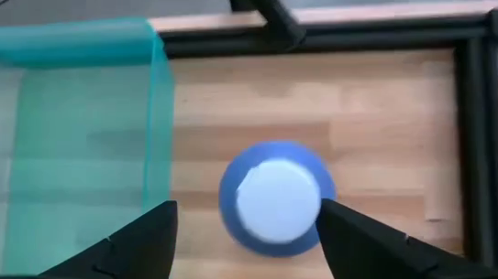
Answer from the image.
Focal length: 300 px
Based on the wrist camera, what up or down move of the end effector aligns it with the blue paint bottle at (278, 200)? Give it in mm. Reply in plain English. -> The up/down move of the end effector in its own frame that lines it up with the blue paint bottle at (278, 200) is 9 millimetres up.
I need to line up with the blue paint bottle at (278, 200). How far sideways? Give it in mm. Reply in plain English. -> Lining my fingers up with the blue paint bottle at (278, 200) takes a sideways move of 7 millimetres right.
